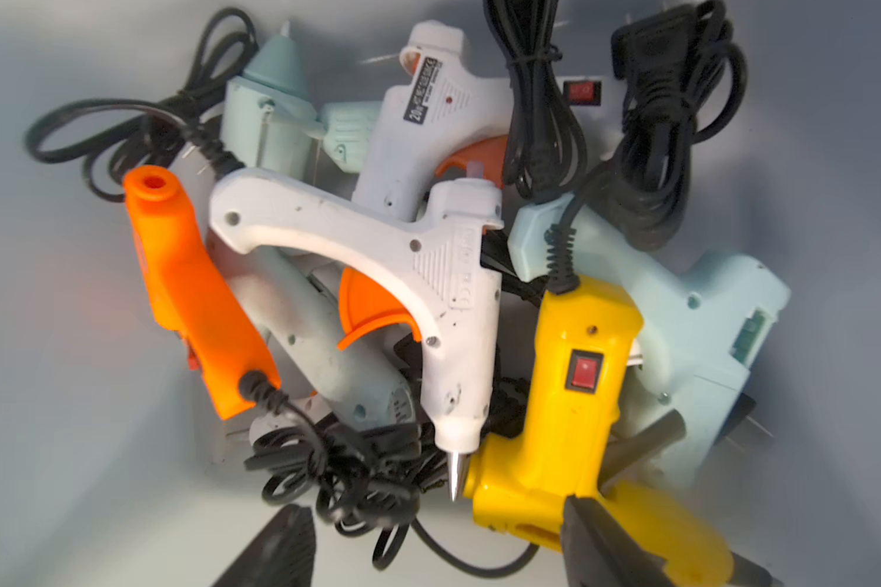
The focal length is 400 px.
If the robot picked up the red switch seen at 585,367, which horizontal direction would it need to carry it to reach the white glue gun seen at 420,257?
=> Left
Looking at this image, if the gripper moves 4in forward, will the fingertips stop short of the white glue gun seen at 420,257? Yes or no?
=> No
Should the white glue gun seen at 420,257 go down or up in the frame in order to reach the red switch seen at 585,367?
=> Down
